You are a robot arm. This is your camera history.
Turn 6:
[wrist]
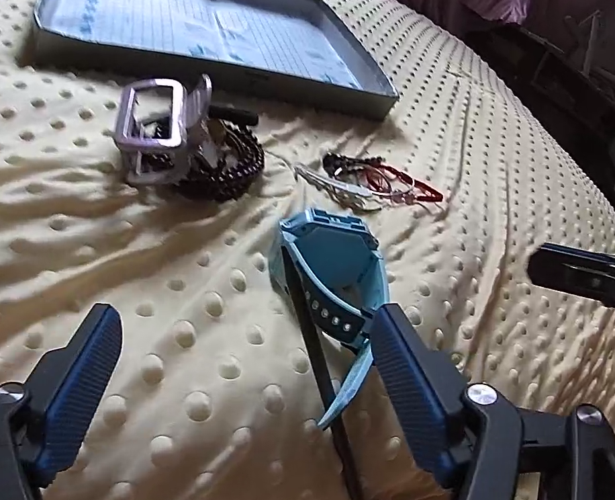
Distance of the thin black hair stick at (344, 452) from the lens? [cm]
Approximately 16.1 cm.
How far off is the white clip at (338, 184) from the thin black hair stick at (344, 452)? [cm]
Approximately 18.0 cm.
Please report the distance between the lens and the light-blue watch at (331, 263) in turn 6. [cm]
Approximately 20.8 cm.
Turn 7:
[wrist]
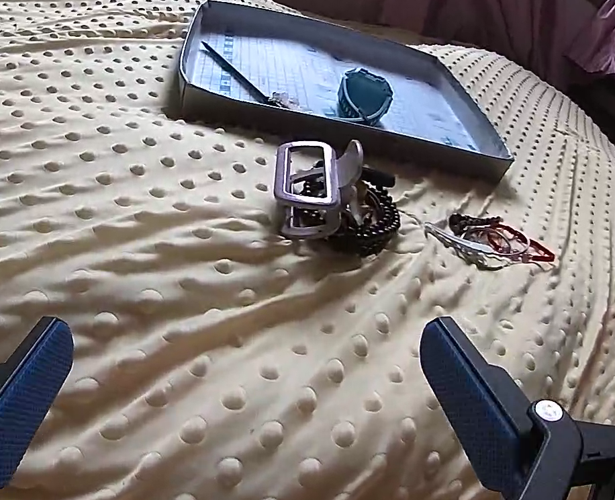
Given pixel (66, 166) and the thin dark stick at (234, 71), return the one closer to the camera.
Pixel (66, 166).
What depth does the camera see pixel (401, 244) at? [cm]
Approximately 27.9 cm.
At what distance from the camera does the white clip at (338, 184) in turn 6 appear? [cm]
Approximately 28.4 cm.
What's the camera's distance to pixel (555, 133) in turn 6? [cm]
Approximately 131.2 cm.
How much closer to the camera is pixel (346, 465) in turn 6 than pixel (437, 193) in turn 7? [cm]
19.1 cm.
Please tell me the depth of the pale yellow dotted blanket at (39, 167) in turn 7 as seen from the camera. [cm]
Approximately 18.4 cm.
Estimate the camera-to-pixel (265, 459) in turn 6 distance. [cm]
Approximately 14.4 cm.
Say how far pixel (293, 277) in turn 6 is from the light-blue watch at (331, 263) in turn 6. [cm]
Approximately 2.5 cm.
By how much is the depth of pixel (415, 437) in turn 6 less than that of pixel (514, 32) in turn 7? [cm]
96.5 cm.
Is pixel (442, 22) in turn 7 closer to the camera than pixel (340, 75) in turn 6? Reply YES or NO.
NO.
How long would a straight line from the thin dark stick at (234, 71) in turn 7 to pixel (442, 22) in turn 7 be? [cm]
Approximately 100.7 cm.
